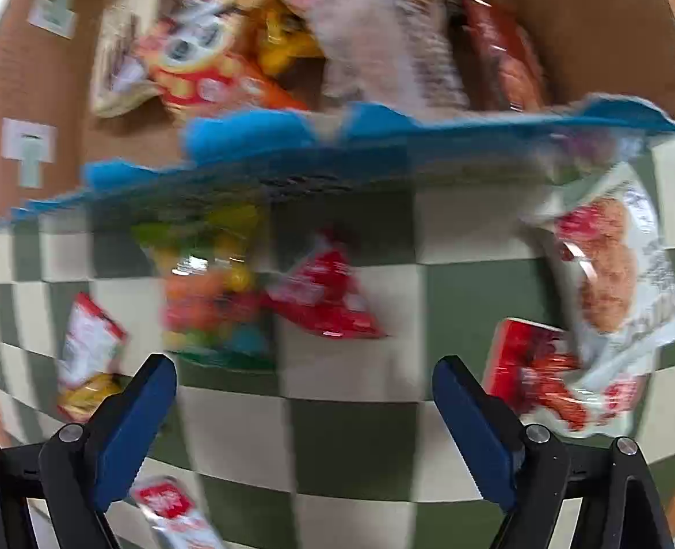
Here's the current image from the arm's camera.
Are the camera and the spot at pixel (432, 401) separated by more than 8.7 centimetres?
yep

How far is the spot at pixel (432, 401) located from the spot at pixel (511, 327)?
Roughly 5.9 centimetres in a straight line.

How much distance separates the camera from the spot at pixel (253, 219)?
Around 19.1 centimetres.

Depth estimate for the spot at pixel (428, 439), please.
Roughly 18.6 centimetres.

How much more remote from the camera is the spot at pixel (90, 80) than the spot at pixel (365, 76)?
Just about 8.9 centimetres.

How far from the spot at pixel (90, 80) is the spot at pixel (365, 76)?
The distance is about 24.9 centimetres.

